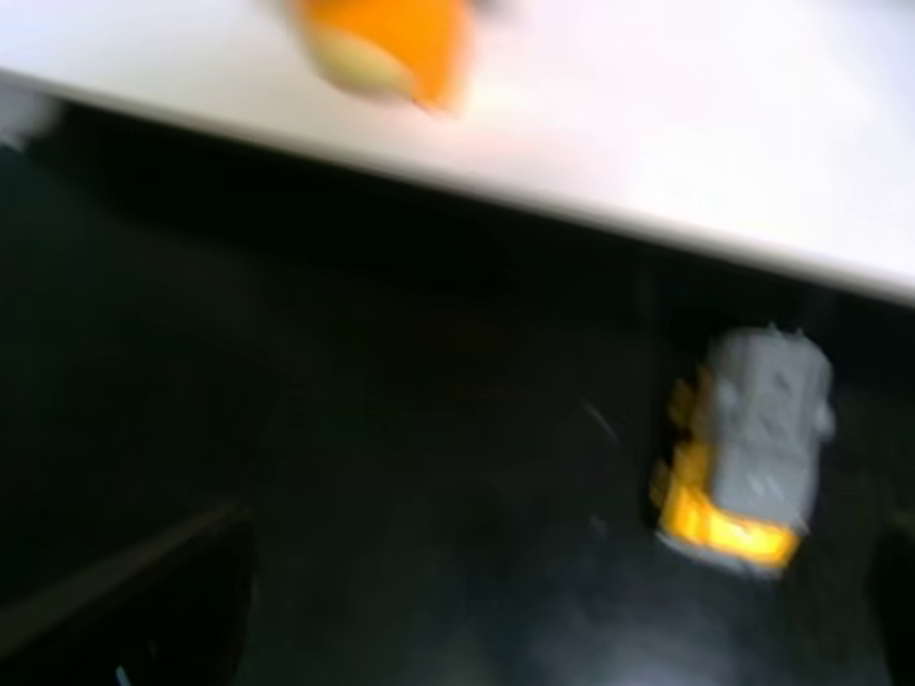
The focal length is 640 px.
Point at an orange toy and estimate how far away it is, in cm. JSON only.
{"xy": [387, 42], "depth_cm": 22.5}
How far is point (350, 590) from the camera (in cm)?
31.1
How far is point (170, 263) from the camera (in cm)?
35.2
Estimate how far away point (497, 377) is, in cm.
34.0
